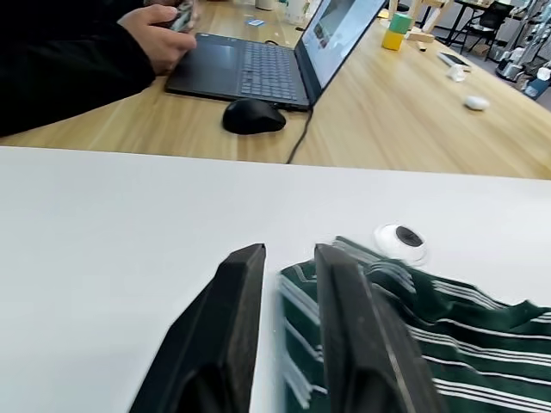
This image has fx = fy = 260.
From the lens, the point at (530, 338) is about 21.7cm away.
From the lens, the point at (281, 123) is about 40.0cm away.
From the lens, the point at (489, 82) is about 74.7cm away.
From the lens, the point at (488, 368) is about 19.9cm away.
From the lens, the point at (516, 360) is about 20.6cm away.
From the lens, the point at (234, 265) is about 7.6cm away.
